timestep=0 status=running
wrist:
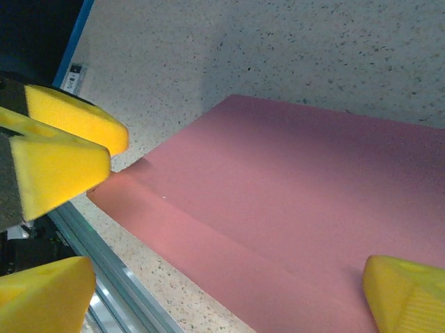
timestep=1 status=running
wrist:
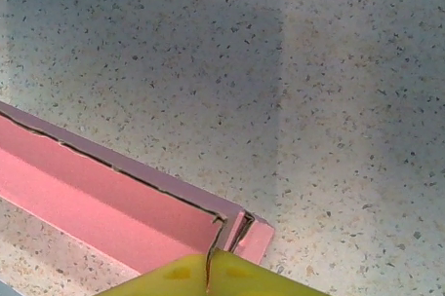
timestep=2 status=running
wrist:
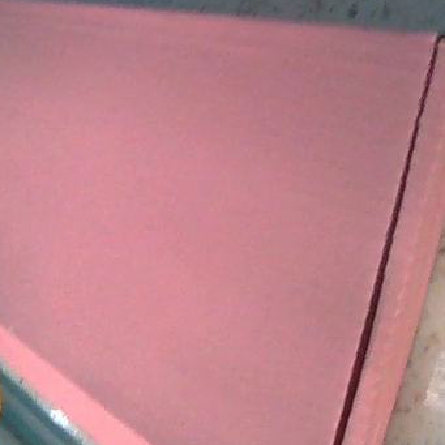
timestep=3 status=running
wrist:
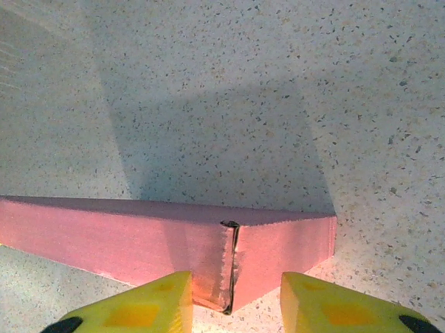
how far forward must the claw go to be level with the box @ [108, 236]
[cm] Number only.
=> 3.1
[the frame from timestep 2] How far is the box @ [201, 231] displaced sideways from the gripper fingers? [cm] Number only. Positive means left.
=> +1.3
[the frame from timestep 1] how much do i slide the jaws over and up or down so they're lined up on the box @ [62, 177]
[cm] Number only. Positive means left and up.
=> [+4.2, +1.1]
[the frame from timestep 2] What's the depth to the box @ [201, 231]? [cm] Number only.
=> 14.3
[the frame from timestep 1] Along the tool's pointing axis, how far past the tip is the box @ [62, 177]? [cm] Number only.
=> 2.5
